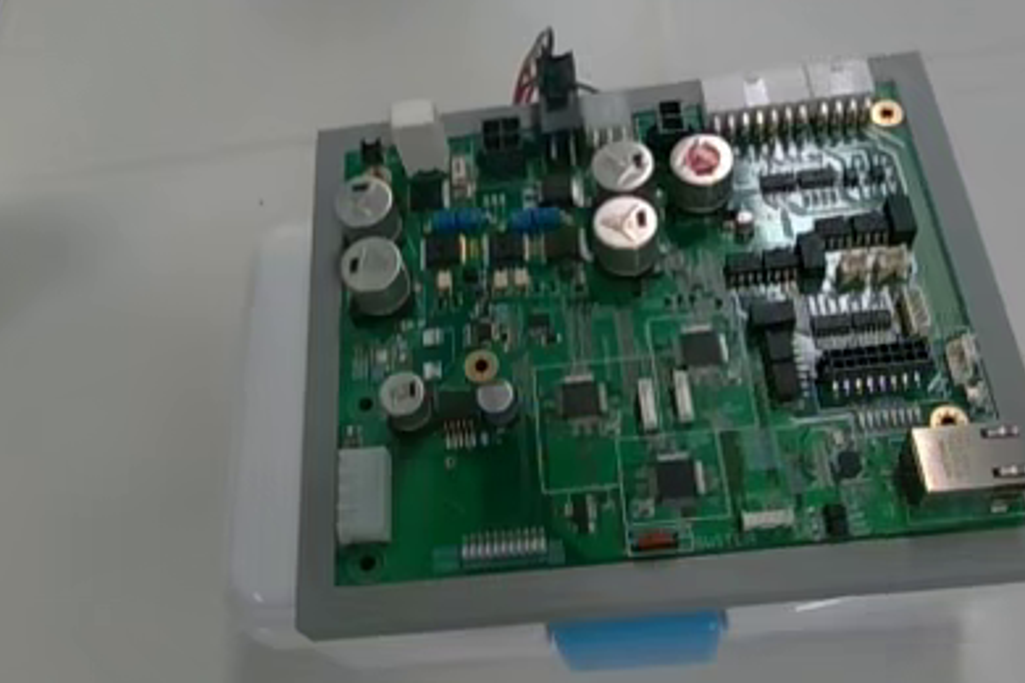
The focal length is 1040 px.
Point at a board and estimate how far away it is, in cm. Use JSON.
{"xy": [737, 387], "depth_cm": 27.4}
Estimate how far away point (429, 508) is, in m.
0.271
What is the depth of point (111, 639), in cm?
41.2
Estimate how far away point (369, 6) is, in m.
0.574
